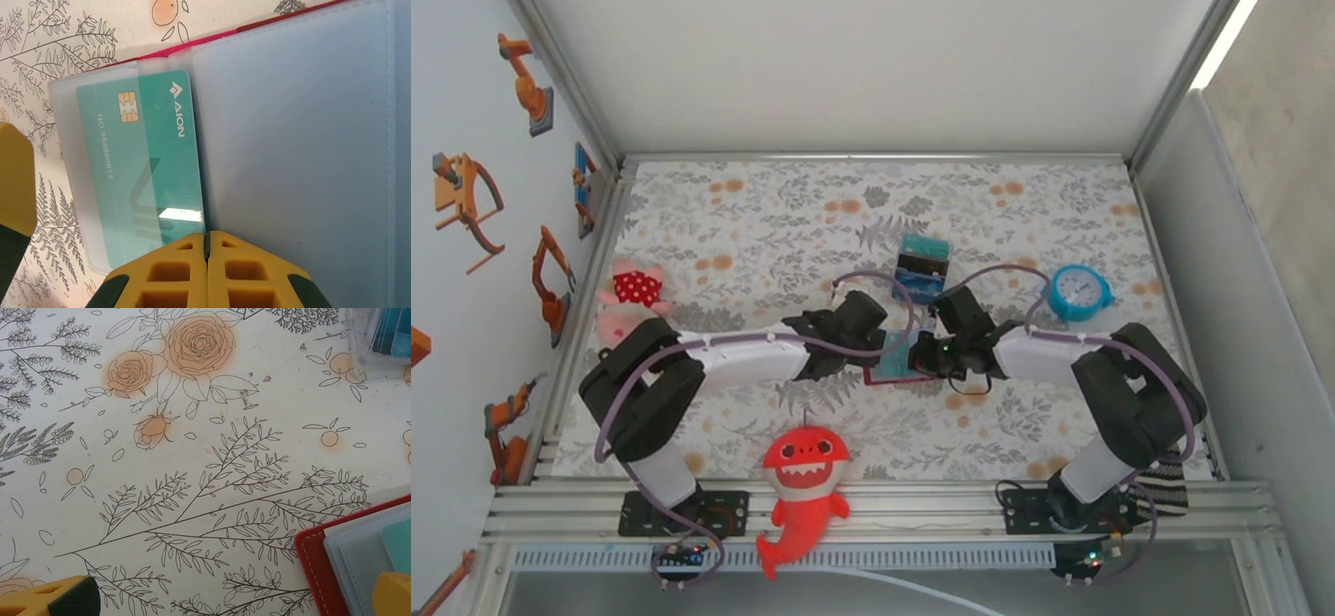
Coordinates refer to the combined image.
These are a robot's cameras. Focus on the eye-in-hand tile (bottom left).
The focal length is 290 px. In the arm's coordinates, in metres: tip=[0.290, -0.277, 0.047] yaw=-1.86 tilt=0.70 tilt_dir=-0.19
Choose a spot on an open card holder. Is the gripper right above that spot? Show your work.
Open card holder: at (314, 561)
Where the gripper would land: (242, 579)
Offset right in the picture ≈ 0.032 m
Offset up in the picture ≈ 0.007 m
Picture right, in the arm's axes = (cos(yaw), sin(yaw)) = (cos(-1.86), sin(-1.86)) = (-0.285, -0.958)
Picture up, in the arm's axes = (-sin(yaw), cos(yaw)) = (0.958, -0.285)
Move = offset right × picture right + offset up × picture up = 0.032 × (-0.285, -0.958) + 0.007 × (0.958, -0.285) = (-0.002, -0.033) m
New position = tip + move = (0.290, -0.277) + (-0.002, -0.033) = (0.288, -0.310) m
Length of the move = √((-0.002)² + (-0.033)²) = 0.033 m
Lined up (within 0.02 m)? 0.033 ≥ 0.02, so no
